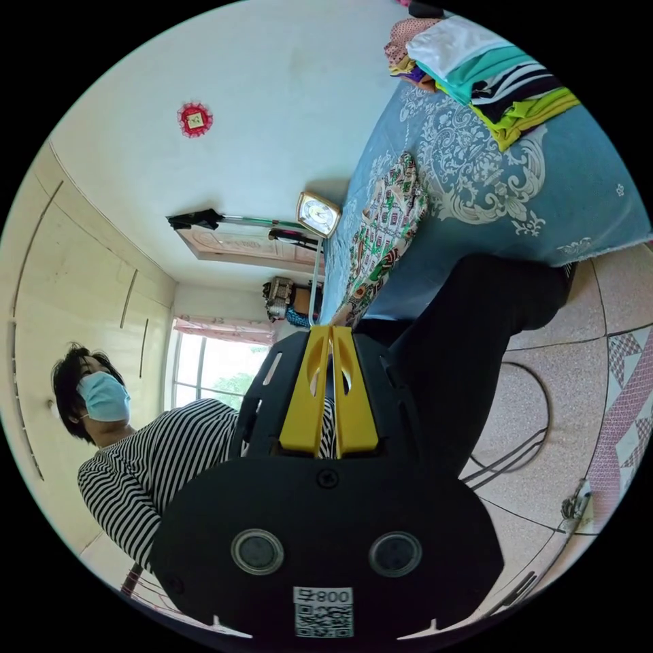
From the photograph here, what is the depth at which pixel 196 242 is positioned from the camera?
2.322 m

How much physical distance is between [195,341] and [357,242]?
4416 mm

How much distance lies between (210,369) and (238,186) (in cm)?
380.7

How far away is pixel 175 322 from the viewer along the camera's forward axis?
11.836 ft

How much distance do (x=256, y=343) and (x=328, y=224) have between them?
2989 millimetres

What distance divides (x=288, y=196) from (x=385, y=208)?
4.362 ft

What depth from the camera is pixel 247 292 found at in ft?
12.949

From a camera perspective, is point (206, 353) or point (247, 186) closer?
point (247, 186)

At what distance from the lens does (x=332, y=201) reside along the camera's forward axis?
5.046 feet

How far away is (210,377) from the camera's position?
382.5 cm

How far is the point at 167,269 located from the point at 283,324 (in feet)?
9.382

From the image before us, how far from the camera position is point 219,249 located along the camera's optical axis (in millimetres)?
2618

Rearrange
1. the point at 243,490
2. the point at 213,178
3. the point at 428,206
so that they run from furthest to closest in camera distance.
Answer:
the point at 213,178
the point at 428,206
the point at 243,490

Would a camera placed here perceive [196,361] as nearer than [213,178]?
No

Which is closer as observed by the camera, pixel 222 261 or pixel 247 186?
pixel 247 186

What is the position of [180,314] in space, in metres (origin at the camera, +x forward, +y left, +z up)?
(3.611, 3.436, 0.397)

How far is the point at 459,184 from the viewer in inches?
10.91

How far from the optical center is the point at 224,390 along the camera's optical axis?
12.690 ft

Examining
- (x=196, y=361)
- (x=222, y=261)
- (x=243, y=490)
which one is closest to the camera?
(x=243, y=490)

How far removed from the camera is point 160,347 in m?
3.208

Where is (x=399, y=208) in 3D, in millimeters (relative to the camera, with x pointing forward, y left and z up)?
(537, -235, 412)

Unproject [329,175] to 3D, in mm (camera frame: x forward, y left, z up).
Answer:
(1256, 0, 1271)

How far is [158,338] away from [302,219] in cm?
388.4
